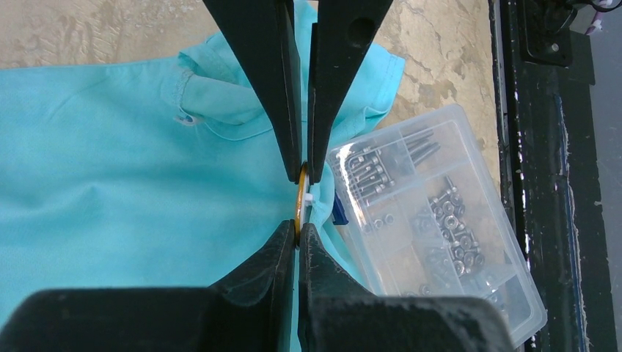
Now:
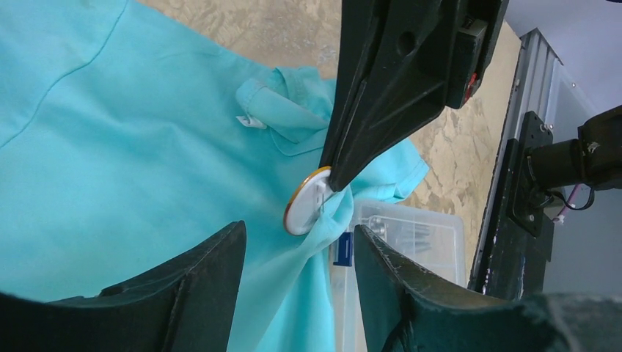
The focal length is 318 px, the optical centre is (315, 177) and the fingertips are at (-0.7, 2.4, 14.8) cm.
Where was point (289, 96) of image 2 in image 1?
[213, 77]
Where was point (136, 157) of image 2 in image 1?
[85, 227]
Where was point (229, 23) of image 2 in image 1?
[100, 30]
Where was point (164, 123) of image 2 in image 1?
[84, 185]
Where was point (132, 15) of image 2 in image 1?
out of view
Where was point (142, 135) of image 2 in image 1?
[70, 207]
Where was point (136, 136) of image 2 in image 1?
[66, 211]
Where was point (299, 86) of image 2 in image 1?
[217, 62]
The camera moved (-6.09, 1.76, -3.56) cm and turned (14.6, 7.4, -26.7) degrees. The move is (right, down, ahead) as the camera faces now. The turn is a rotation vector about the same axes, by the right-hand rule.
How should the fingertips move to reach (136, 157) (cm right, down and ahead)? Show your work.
In image 1: (85, 227)
Lens distortion: small
Corrected for the turn = (85, 227) rotated by (-14.6, -7.4, 26.7) degrees = (-10, 183)
Shift in x = -10 - 136 = -146 px
Pixels from centre = -10 - 315 = -325 px
Depth = (focal length * move right - pixels from centre * move ahead) / shift = (318 * (-6.09) - (-325) * (-3.56)) / (-146) = (-1936.62 - 1157) / (-146) = -3093.62 / (-146) = 21.2 cm
Right of the camera = (x - centre x) * depth / focal length = (136 - 315) * 21.2 / 318 = -11.9 cm
Down from the camera = (y - centre y) * depth / focal length = (157 - 177) * 21.2 / 318 = -1.3 cm
From the fingertips = (right, down, depth) - fingertips = (-11.9, -1.3, 21.2) - (-0.7, 2.4, 14.8) = (-11.2, -3.7, 6.4) cm
Would closing now pinch that exact spot? no
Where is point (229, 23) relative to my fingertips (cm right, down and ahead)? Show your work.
In image 1: (100, 30)
Lens distortion: small
Corrected for the turn = (100, 30) rotated by (-14.6, -7.4, 26.7) degrees = (137, 26)
Shift in x = 137 - 229 = -92 px
Pixels from centre = 137 - 315 = -178 px
Depth = (focal length * move right - pixels from centre * move ahead) / shift = (318 * (-6.09) - (-178) * (-3.56)) / (-92) = (-1936.62 - 633.68) / (-92) = -2570.3 / (-92) = 27.9 cm
Right of the camera = (x - centre x) * depth / focal length = (229 - 315) * 27.9 / 318 = -7.5 cm
Down from the camera = (y - centre y) * depth / focal length = (23 - 177) * 27.9 / 318 = -13.5 cm
From the fingertips = (right, down, depth) - fingertips = (-7.5, -13.5, 27.9) - (-0.7, 2.4, 14.8) = (-6.8, -15.9, 13.1) cm
Would closing now pinch that exact spot? no
